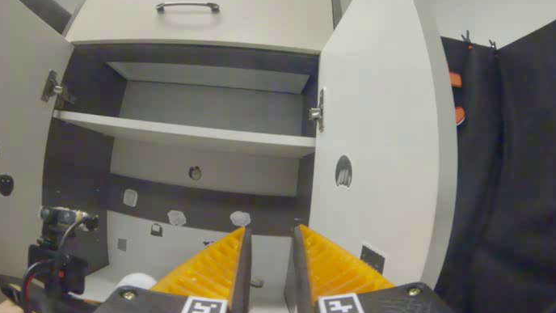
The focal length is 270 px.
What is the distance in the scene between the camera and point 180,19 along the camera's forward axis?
342mm

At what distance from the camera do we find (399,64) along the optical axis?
0.471ft

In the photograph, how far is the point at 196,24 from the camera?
0.344 metres

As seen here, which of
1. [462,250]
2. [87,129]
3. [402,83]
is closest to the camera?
[402,83]

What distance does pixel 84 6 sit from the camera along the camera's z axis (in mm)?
325

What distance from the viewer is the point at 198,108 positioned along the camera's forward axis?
0.607m

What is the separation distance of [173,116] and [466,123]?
933mm

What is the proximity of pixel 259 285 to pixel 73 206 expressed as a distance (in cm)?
49.3

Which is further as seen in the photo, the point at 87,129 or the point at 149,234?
the point at 149,234

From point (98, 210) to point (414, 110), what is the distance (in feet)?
2.303

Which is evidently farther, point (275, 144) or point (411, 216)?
point (275, 144)

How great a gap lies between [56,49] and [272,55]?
38.6 cm

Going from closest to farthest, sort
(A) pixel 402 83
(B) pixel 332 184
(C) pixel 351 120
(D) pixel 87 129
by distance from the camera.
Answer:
(A) pixel 402 83 → (C) pixel 351 120 → (B) pixel 332 184 → (D) pixel 87 129

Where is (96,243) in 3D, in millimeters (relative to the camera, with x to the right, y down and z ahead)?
(-462, 281, 519)

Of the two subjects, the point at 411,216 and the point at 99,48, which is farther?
the point at 99,48

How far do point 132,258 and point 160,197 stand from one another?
8.99 inches

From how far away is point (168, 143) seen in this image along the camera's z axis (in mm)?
543

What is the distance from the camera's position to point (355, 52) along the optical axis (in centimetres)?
22.0

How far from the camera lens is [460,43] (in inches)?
29.49

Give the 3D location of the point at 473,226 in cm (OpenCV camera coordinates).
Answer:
(70.7, 32.0, 71.9)

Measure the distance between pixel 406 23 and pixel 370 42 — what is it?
2.24 inches

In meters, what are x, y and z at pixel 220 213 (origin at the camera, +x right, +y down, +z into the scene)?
(-0.137, 0.158, 0.603)

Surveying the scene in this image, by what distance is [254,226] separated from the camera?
605mm
